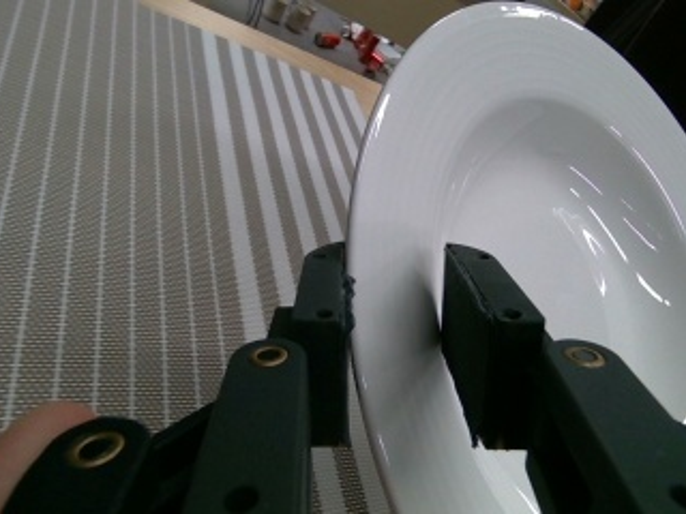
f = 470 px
In camera coordinates, the round white ceramic deep plate seen at column 543, row 213 has a depth of 17.9cm.
Seen from the camera, point column 31, row 356 lies at a depth of 17.1cm.
Depth-wise, point column 157, row 176 exceeds point column 464, row 153 by 11.7cm.
Straight-line distance, point column 464, row 153 to point column 185, row 277: 14.8cm.
